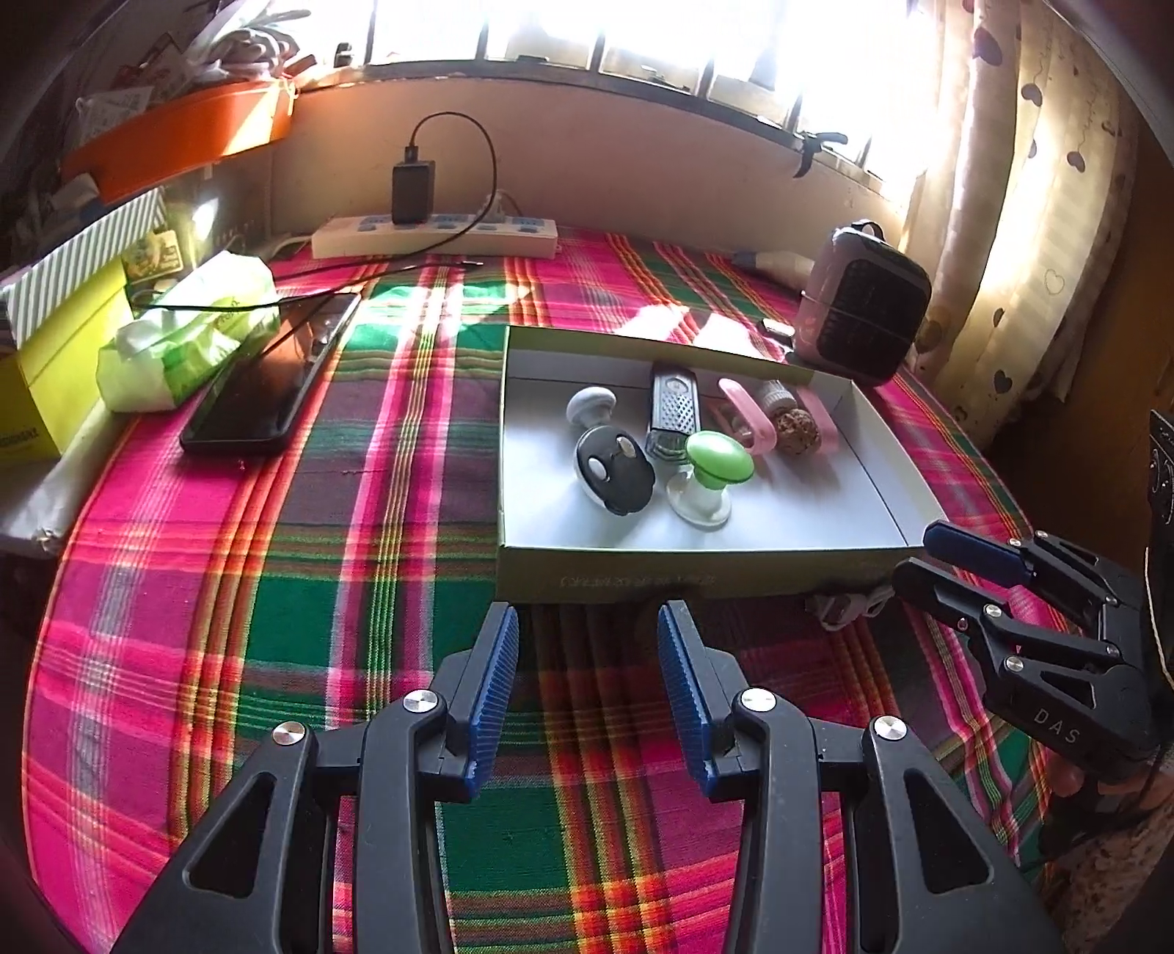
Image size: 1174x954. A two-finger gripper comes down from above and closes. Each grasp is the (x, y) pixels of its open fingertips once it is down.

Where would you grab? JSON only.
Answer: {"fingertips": [[569, 432], [660, 554]]}

